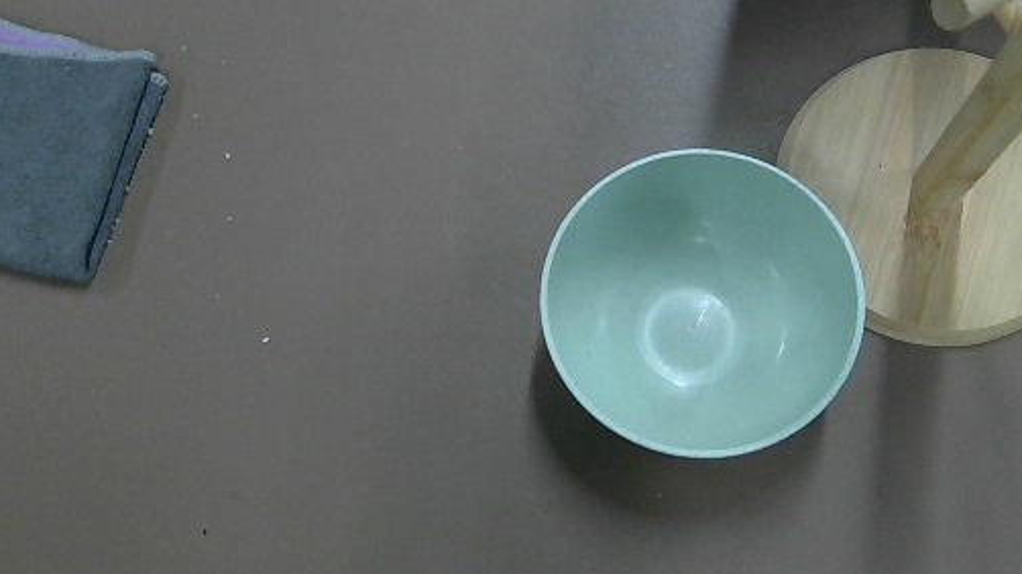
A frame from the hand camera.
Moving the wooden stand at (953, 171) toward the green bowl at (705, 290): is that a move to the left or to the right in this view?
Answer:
left
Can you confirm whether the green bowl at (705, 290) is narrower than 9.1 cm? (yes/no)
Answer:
No.
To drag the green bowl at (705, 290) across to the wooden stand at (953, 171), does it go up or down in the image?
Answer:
up
